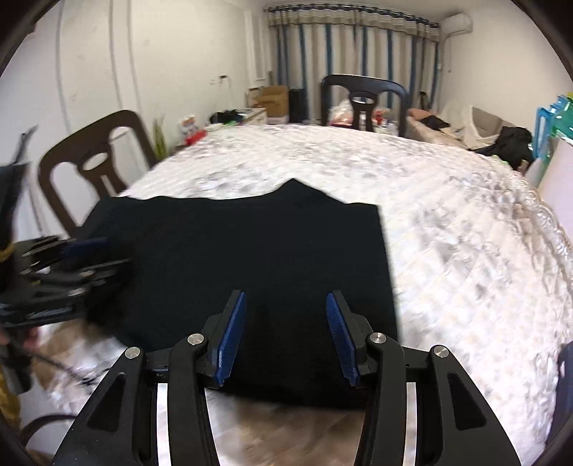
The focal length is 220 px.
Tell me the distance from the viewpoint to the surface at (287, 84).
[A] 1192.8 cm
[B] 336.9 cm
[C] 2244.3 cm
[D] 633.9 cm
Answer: B
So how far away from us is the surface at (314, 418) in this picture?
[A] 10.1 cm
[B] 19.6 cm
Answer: A
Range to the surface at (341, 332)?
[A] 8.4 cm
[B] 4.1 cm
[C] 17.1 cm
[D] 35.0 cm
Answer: A
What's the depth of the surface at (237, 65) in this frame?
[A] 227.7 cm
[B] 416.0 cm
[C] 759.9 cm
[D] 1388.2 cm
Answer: A
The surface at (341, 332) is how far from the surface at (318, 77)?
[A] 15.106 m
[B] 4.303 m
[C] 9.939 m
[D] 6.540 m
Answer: B
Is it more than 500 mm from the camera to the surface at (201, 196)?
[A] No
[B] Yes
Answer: A
